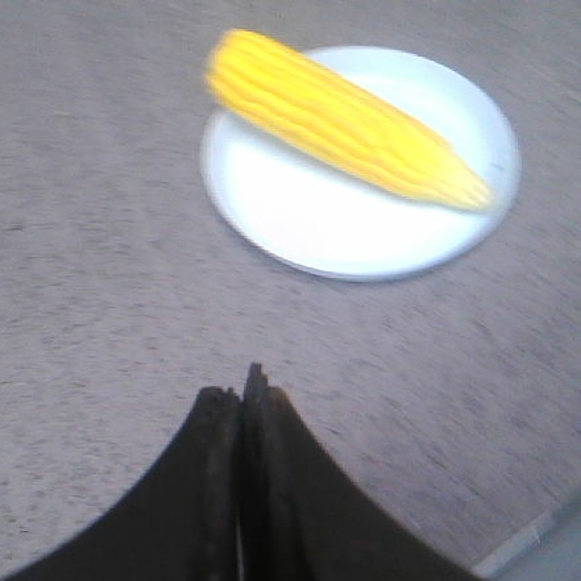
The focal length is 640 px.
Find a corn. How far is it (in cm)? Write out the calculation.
Pixel: (286, 92)
Opposite edges: (212, 53), (488, 205)
Span in the image = √((488 - 212)² + (205 - 53)²) = 315 px
Real span ≈ 18.7 cm
Depth = focal length × real span / span in the image = 640 × 18.7 / 315 = 38.0 cm
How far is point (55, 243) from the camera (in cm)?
40.3
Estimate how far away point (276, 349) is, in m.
0.345
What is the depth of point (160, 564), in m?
0.064
